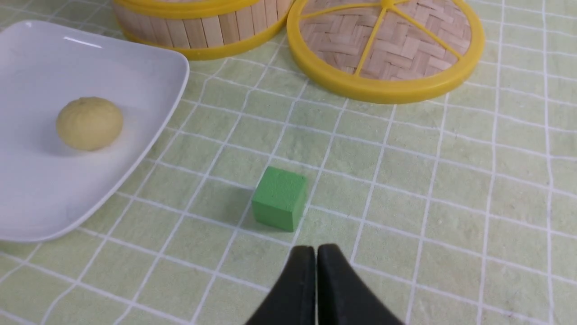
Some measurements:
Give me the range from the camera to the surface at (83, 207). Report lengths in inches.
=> Depth: 13.7 inches.
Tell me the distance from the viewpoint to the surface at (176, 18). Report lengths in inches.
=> Its depth is about 16.9 inches.
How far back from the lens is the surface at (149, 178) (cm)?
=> The depth is 37.2 centimeters.
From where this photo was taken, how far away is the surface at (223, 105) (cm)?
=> The surface at (223, 105) sits about 42.7 centimeters away.
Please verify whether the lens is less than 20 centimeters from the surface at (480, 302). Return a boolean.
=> False
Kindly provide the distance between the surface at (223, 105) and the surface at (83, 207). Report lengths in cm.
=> I'd say 16.5 centimeters.
